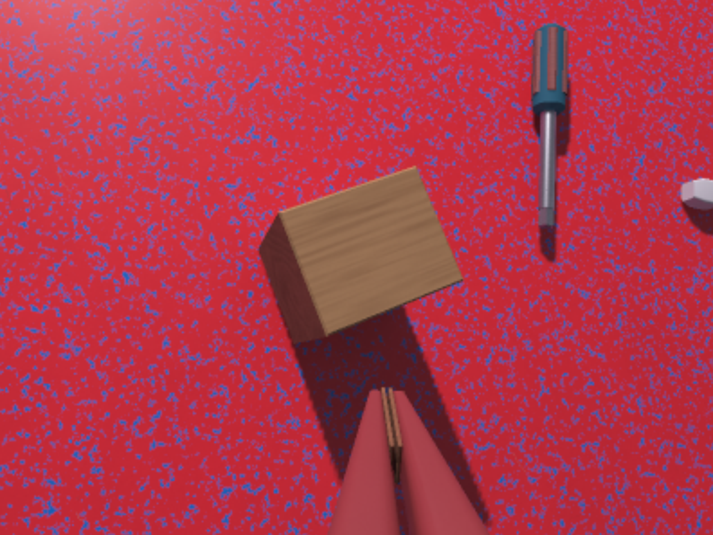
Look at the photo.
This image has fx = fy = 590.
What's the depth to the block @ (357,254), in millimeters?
223 millimeters
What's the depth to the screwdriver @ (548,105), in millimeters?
329 millimeters
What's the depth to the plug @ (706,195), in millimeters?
350 millimeters
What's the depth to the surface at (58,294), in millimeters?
262 millimeters
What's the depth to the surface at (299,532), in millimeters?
274 millimeters
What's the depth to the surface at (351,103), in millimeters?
315 millimeters
